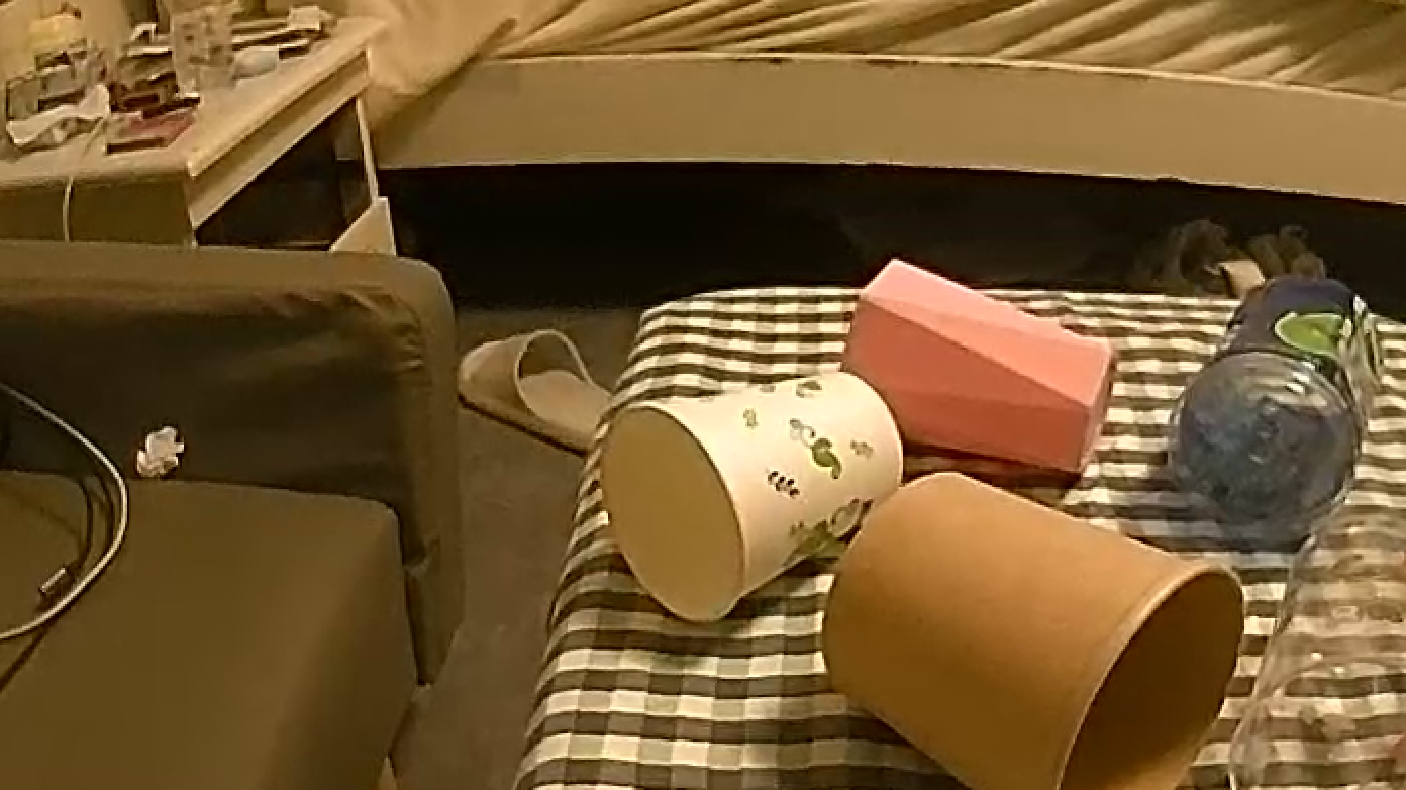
In this frame rotated by 180 degrees, is the blue bottle @ (1271, 413) to the right or left of the brown paper cup @ (1029, 655)?
A. left B. right
Answer:
A
If I poke the blue bottle @ (1271, 413) on its left side, will it slide toward the centre of the photo?
A. yes B. no
Answer:
B
To reach the brown paper cup @ (1029, 655) starting at the white printed cup @ (746, 483), which would be the wrong way to move in the image, left or right?
A. right B. left
Answer:
B
If you covered the right half of this photo with your hand, would most of the pink box @ (978, 366) still be visible?
A. no B. yes
Answer:
A
